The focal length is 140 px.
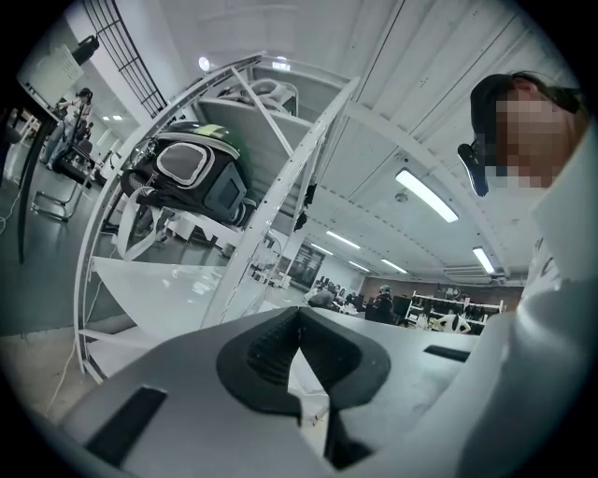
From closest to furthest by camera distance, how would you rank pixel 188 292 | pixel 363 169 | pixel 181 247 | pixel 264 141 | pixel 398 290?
pixel 264 141
pixel 188 292
pixel 363 169
pixel 181 247
pixel 398 290

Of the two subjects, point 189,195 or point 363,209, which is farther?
point 363,209

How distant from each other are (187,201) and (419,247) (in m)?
4.53

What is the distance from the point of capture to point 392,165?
169.6 centimetres

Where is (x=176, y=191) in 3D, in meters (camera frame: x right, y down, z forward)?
(-0.279, -0.108, 0.258)

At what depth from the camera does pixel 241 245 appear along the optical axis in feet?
0.83

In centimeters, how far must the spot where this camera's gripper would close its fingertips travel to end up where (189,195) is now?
34.8

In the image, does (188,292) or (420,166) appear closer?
(188,292)

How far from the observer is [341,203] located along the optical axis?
126.30 inches

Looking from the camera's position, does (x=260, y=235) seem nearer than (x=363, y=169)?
Yes

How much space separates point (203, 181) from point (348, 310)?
10.906 ft

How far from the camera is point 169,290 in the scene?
514mm

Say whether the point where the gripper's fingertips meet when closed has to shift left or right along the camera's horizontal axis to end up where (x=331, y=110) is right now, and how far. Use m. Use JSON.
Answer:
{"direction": "right", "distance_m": 0.102}

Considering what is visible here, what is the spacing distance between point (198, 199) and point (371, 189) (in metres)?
2.74

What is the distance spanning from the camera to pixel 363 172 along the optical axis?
2108 millimetres

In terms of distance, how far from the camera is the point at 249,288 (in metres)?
1.41

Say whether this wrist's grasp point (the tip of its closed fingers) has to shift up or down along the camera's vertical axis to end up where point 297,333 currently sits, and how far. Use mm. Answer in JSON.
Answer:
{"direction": "down", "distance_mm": 22}

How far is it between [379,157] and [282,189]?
2.15 meters

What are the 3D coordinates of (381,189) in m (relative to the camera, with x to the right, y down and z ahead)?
(1.504, -0.868, 2.232)

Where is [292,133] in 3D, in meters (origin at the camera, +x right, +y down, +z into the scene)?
(-0.016, -0.373, 0.430)

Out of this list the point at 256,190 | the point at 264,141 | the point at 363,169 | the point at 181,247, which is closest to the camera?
the point at 264,141

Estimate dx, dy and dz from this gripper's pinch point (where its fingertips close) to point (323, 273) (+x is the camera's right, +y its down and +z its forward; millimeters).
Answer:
(862, 1092, 4431)

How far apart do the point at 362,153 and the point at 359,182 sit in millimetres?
629

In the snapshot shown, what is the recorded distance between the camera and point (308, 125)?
1.254 feet

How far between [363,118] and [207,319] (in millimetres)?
1994

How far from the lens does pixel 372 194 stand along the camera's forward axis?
245.9 cm

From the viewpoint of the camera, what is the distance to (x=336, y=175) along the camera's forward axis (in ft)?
8.15
